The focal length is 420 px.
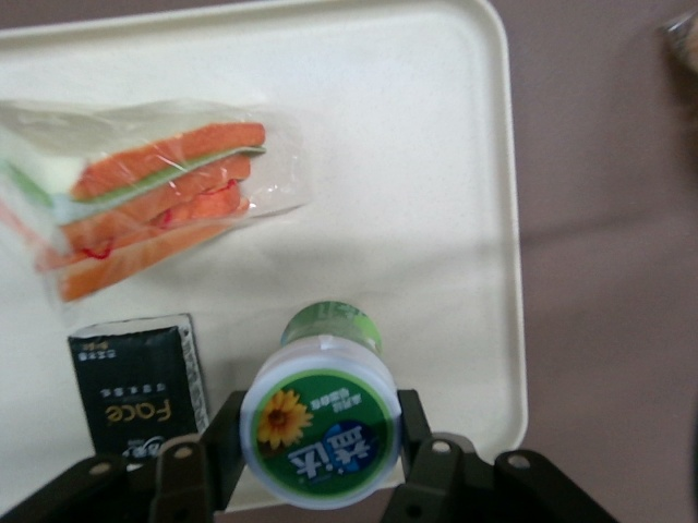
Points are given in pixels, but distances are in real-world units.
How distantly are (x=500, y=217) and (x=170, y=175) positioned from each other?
0.167 metres

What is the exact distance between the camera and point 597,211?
235 millimetres

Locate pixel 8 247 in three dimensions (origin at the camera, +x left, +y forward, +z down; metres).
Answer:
(0.184, 0.221, -0.008)

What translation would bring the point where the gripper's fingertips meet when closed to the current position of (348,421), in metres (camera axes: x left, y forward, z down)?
(-0.008, -0.021, -0.003)

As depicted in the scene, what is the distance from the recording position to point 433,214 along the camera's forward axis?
22.9 cm

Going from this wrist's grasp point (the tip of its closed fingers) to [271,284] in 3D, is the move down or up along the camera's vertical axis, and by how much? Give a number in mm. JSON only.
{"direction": "up", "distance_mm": 41}

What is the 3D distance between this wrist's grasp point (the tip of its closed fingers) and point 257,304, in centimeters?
9.4

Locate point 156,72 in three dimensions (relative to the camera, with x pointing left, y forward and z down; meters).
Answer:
(0.099, 0.208, -0.095)

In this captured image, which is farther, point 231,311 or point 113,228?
point 231,311

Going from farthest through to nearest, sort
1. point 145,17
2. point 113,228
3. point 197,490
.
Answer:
point 145,17, point 113,228, point 197,490

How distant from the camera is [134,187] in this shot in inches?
5.48

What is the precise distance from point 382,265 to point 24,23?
21.4 cm

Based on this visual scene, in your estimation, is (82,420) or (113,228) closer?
(113,228)

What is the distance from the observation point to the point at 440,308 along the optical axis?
23.9 centimetres

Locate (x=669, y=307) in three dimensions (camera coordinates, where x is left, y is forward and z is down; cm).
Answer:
(-18.8, 24.9, 2.7)

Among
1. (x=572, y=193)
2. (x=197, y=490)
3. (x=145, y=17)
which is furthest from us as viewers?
(x=572, y=193)

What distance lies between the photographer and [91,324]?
23.1 cm

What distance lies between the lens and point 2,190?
0.452 feet

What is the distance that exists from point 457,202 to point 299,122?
9.4 cm

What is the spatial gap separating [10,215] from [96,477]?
0.331 feet

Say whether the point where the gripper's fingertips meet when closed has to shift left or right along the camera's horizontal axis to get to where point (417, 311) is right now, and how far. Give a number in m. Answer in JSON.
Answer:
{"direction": "right", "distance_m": 0.046}

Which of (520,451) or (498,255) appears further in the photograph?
(498,255)

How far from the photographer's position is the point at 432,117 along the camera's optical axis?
0.720 ft

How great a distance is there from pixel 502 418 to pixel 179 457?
0.205 m

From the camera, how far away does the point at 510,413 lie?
0.823 ft

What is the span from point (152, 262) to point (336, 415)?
89 mm

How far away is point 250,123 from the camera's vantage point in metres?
0.205
